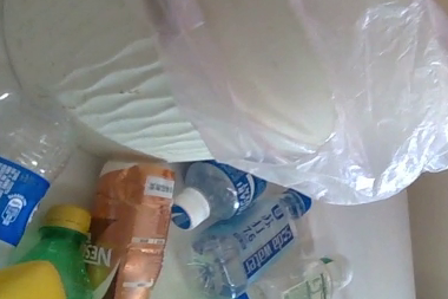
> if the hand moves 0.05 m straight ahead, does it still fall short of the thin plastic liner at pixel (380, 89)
yes
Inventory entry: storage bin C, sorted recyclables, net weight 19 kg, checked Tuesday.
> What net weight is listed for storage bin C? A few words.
19 kg
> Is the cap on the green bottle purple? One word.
Yellow
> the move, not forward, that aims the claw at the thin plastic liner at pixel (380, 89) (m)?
0.032 m to the right and 0.007 m up
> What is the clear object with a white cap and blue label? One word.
Bottle
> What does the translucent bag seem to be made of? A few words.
Thin, clear plastic
